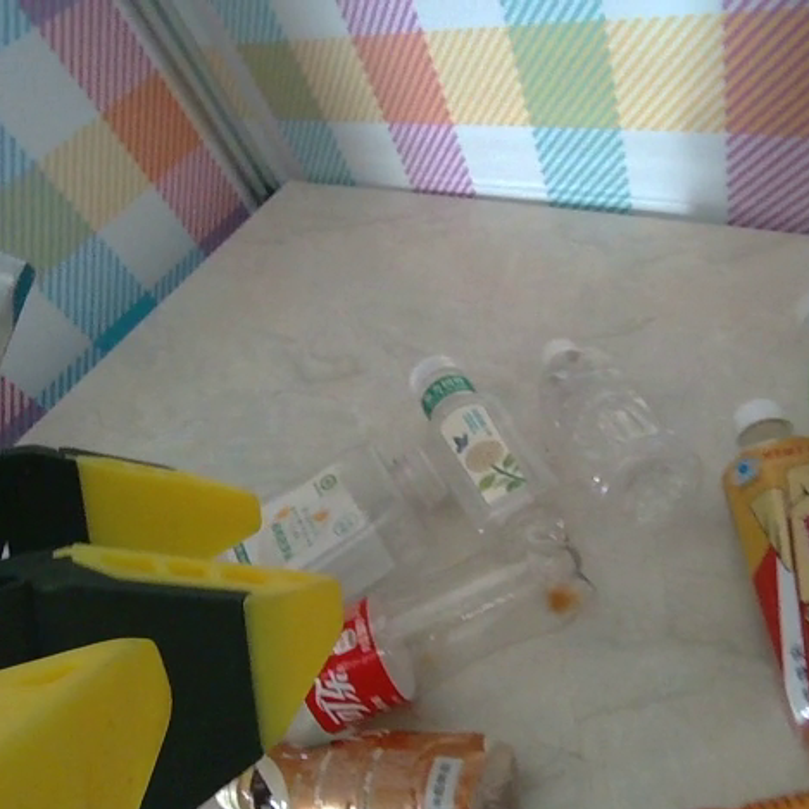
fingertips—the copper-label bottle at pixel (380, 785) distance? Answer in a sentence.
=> The gap between the jaw tips and the copper-label bottle at pixel (380, 785) is about 10.1 inches.
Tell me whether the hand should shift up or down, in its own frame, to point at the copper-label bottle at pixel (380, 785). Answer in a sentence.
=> In the gripper frame, pointing straight at the copper-label bottle at pixel (380, 785) requires the gripper to move down.
